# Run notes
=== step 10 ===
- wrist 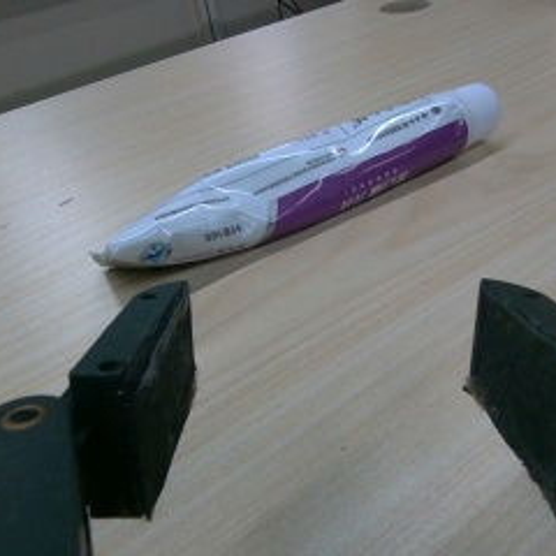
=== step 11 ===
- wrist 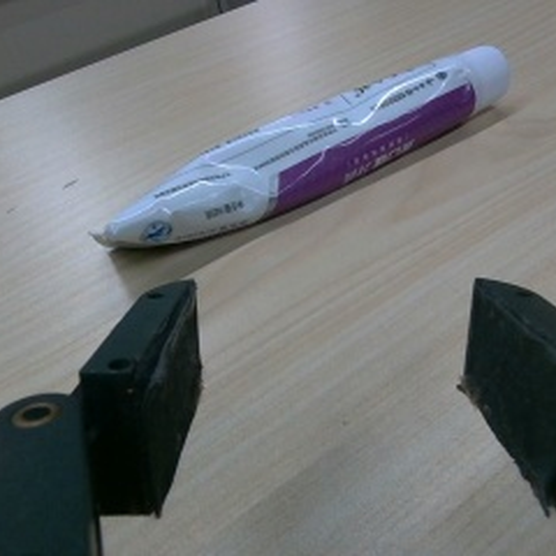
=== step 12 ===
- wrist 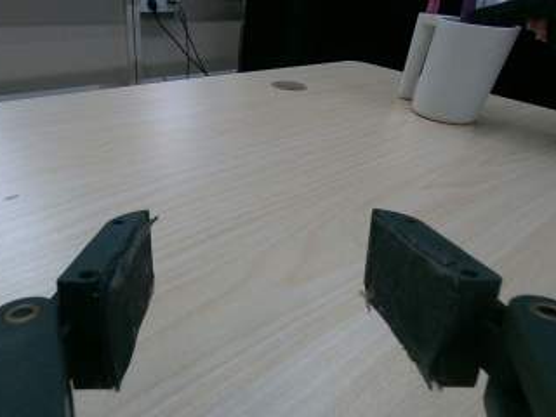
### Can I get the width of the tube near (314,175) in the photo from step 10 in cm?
3.5 cm

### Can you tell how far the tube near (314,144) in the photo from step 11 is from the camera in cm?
20.5 cm

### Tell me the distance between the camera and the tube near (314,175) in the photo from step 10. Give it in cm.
20.9 cm

